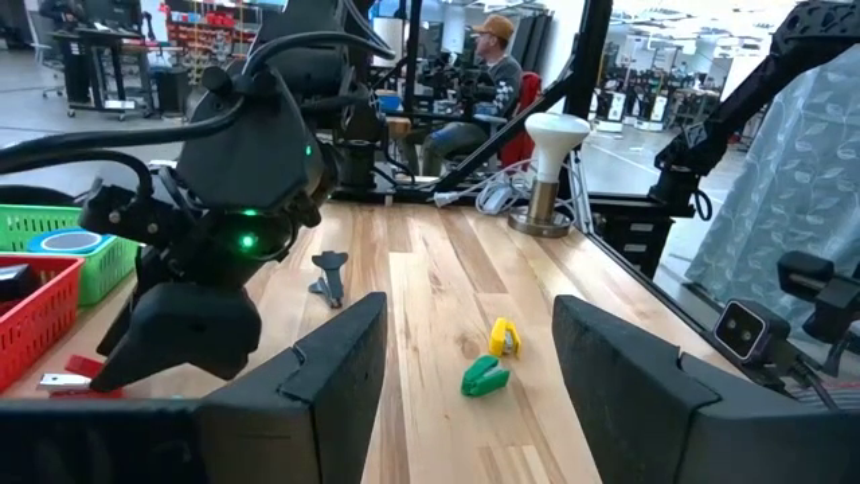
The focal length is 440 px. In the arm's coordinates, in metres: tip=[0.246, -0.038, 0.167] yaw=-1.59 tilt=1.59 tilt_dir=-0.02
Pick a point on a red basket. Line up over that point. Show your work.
Red basket: pixel (36, 320)
Where the gripper would land: below the image
Offset right in the image ≈ -0.291 m
Offset up in the image ≈ 0.182 m
Image right, in the arm's axes = (cos(yaw), sin(yaw)) = (cos(-1.59), sin(-1.59)) = (-0.019, -1.000)
Image up, in the arm's axes = (-sin(yaw), cos(yaw)) = (1.000, -0.019)
Move = offset right * image right + offset up * image up = -0.291 * (-0.019, -1.000) + 0.182 * (1.000, -0.019) = (0.188, 0.288) m
New position = tip + move = (0.246, -0.038) + (0.188, 0.288) = (0.434, 0.250) m
Length of the move = sqrt(0.188^2 + 0.288^2) = 0.344 m
Lined up before the move (within 0.02 m)? 0.344 >= 0.02, so no
